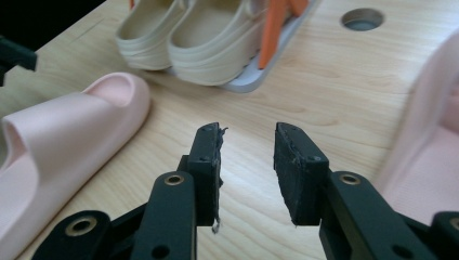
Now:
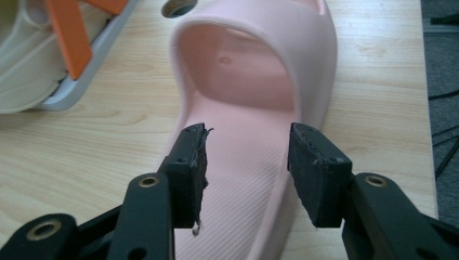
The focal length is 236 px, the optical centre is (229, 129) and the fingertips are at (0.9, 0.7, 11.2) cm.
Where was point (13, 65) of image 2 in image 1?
[227, 46]
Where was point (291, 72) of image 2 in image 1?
out of view
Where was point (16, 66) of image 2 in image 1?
[229, 48]
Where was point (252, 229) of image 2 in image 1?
out of view
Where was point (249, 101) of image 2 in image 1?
out of view
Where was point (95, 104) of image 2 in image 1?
[277, 96]
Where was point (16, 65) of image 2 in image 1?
[229, 47]
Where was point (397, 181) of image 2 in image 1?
out of view
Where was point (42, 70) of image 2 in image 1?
[240, 55]
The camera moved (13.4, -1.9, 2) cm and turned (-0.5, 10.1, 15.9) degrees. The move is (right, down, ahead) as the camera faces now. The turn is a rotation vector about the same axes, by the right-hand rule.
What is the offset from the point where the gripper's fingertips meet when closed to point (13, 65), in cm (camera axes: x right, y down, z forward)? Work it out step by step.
In image 1: (227, 46)
Lens distortion: small
Without the rotation = (227, 46) rotated by (0.5, -10.1, -15.9) degrees = (161, 51)
Disparity in x = 161 - 13 = 148 px
Pixels from centre = 161 - 229 = -68 px
Depth = (focal length × move right - pixels from centre × move ahead) / disparity = (236 × 13.4 - (-68) × 2) / 148 = (3162.4 - (-136)) / 148 = 3298.4 / 148 = 22.3 cm
Right of the camera = (x - centre x) × depth / focal length = (13 - 229) × 22.3 / 236 = -20.4 cm
Down from the camera = (y - centre y) × depth / focal length = (65 - 129) × 22.3 / 236 = -6.0 cm
Offset = (right, down, depth) - fingertips = (-20.4, -6.0, 22.3) - (0.9, 0.7, 11.2) = (-21.3, -6.7, 11.1) cm
Would closing now pinch that exact spot? no
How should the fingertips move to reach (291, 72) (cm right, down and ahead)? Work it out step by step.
In image 1: out of view, so can't triangulate
Estimated depth ≈ 12.1 cm
Right of the camera = (x - centre x) × depth / focal length = (291 - 229) × 12.1 / 236 = 3.2 cm
Down from the camera = (y - centre y) × depth / focal length = (72 - 129) × 12.1 / 236 = -2.9 cm
Offset = (right, down, depth) - fingertips = (3.2, -2.9, 12.1) - (0.9, 0.7, 11.2) = (2.3, -3.6, 0.9) cm
Would closing now pinch that exact spot? no
